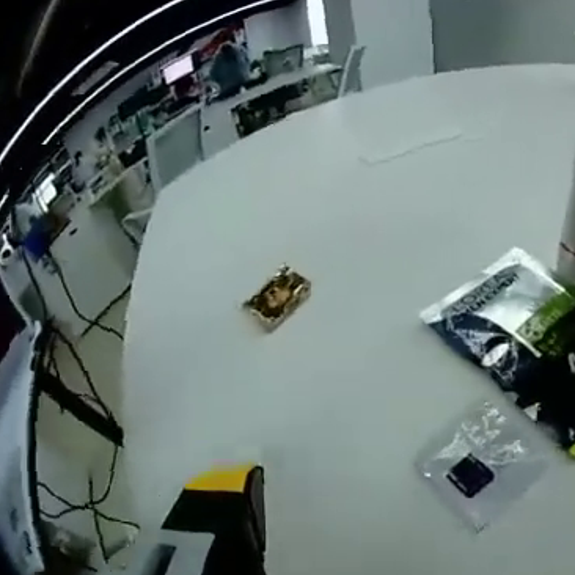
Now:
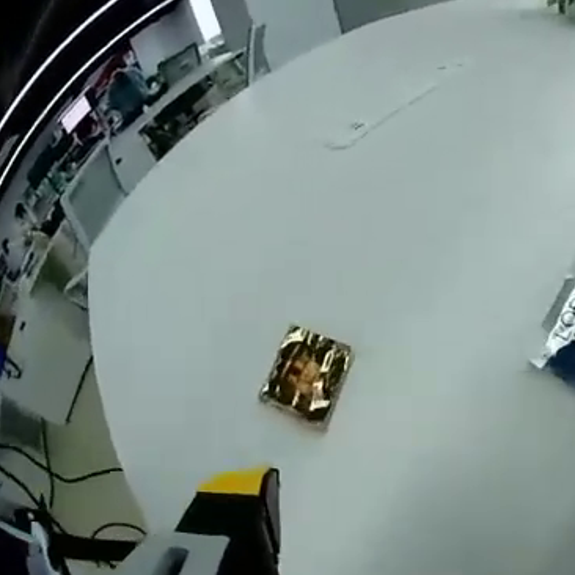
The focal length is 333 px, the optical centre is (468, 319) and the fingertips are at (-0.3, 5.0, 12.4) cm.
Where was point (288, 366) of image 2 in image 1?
[270, 290]
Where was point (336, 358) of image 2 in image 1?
[301, 290]
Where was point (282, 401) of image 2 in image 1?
[256, 308]
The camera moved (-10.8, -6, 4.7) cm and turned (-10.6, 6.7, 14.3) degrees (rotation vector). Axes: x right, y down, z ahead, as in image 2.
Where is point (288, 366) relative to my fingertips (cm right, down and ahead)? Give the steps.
In image 1: (270, 290)
Lens distortion: too large to triangulate
Estimated depth ≈ 21.2 cm
Right of the camera ≈ -12.9 cm
Down from the camera ≈ 3.4 cm
From the fingertips = (right, down, depth) - fingertips = (-12.9, 3.4, 21.2) - (-0.3, 5.0, 12.4) = (-12.6, -1.6, 8.8) cm
Between the fingers? no
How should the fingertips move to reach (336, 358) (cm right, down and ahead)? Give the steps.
In image 1: (301, 290)
Lens distortion: too large to triangulate
Estimated depth ≈ 21.2 cm
Right of the camera ≈ -8.9 cm
Down from the camera ≈ 2.7 cm
From the fingertips = (right, down, depth) - fingertips = (-8.9, 2.7, 21.2) - (-0.3, 5.0, 12.4) = (-8.6, -2.3, 8.8) cm
Between the fingers? no
